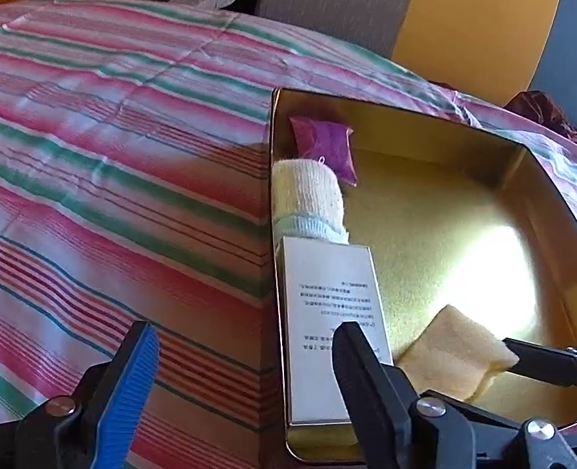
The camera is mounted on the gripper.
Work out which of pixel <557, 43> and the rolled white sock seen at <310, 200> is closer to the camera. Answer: The rolled white sock seen at <310, 200>
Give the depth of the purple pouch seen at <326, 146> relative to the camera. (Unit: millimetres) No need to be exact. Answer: About 302mm
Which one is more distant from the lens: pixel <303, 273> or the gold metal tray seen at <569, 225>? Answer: The gold metal tray seen at <569, 225>
